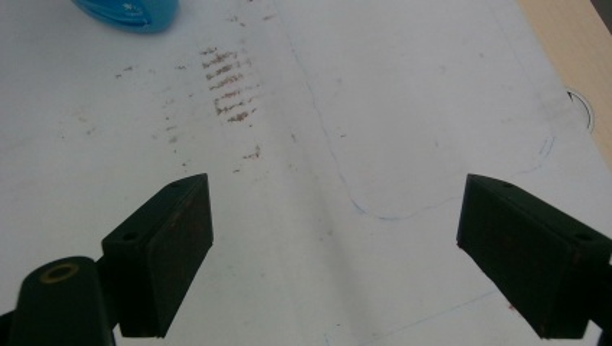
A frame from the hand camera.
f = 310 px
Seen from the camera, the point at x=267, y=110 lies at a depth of 25.6 cm.
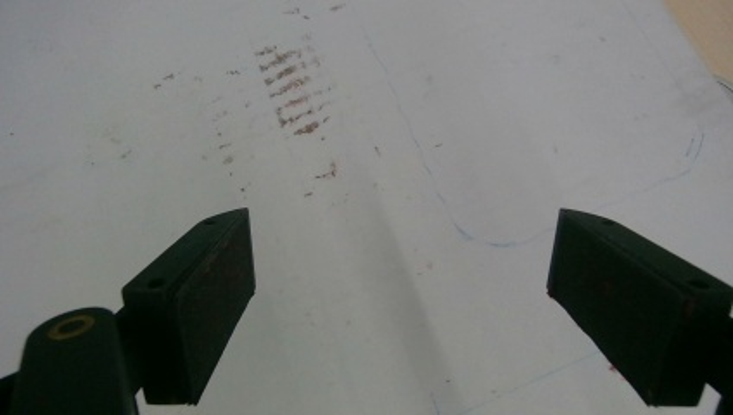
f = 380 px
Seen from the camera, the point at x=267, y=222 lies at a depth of 23.2 cm.
